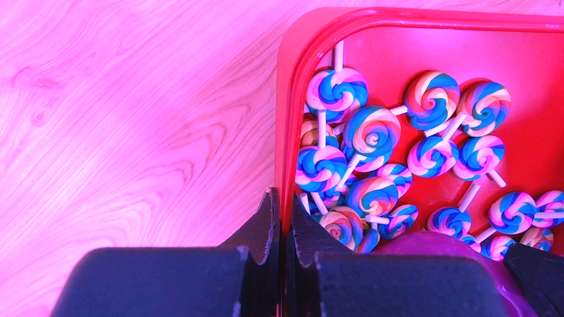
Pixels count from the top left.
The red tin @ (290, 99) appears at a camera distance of 92 mm.
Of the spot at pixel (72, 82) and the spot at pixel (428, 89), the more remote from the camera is the spot at pixel (72, 82).
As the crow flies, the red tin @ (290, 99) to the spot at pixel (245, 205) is 102 mm.
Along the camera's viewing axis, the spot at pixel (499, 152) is 147 mm out.
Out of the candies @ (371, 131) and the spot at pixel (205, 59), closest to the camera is the candies @ (371, 131).
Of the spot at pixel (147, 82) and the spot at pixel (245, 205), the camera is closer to the spot at pixel (147, 82).
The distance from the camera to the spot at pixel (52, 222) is 169 mm.
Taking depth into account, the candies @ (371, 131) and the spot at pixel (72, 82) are 154 mm apart.
